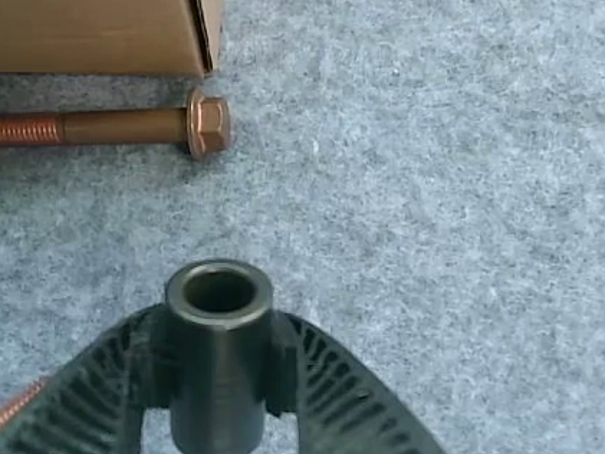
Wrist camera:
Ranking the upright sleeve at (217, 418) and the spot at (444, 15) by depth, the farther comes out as the spot at (444, 15).
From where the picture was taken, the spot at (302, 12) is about 0.203 m away.
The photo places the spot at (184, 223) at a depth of 0.186 m.
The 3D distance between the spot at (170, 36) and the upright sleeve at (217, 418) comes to 0.102 m.
